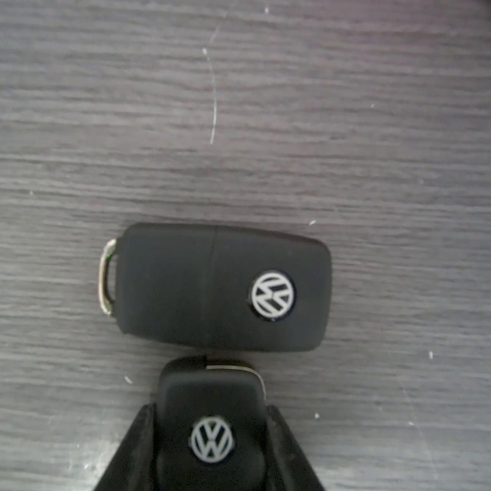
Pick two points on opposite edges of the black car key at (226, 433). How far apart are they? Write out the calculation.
True size ≈ 3.1 cm
Opposite edges: (155, 433), (265, 434)
Size in pixels = √((265 - 155)² + (434 - 433)²) = 110 px
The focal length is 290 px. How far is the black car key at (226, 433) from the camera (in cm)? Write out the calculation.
Distance from the camera = focal length × true size / size in pixels = 290 × 3.1 / 110 = 8.2 cm
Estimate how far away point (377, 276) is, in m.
0.096
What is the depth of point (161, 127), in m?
0.093
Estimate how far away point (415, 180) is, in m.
0.095
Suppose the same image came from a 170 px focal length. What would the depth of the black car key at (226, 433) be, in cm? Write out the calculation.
Distance from the camera = focal length × true size / size in pixels = 170 × 3.1 / 110 = 4.8 cm
